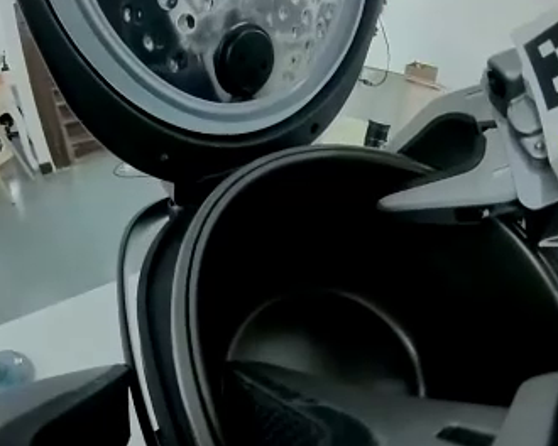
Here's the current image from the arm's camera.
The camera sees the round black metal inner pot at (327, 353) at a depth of 0.189 metres.
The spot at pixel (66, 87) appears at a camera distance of 0.073 metres.
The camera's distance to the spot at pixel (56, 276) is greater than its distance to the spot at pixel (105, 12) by 0.785 metres.
